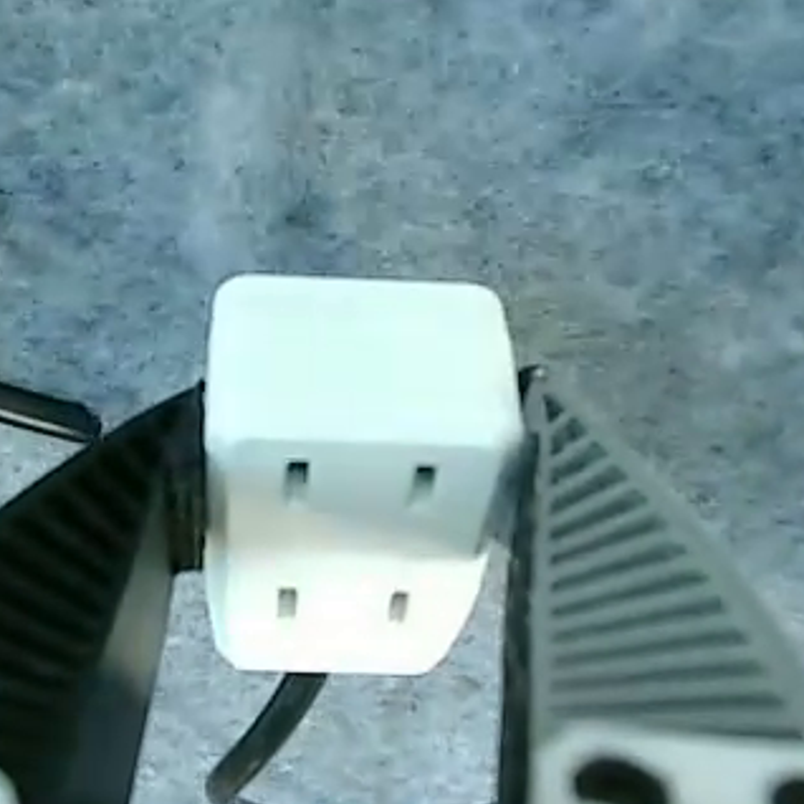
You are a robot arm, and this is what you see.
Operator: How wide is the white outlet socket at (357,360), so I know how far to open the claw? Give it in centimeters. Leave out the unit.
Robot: 3.1
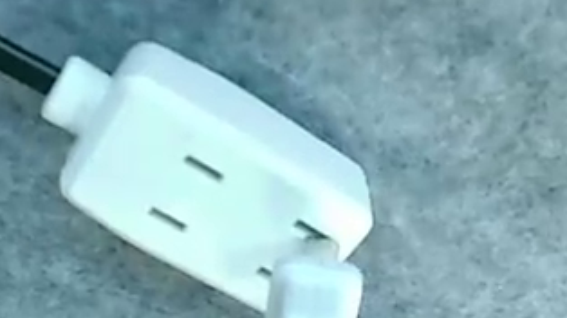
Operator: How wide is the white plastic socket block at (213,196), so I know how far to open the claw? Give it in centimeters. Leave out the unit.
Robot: 3.5
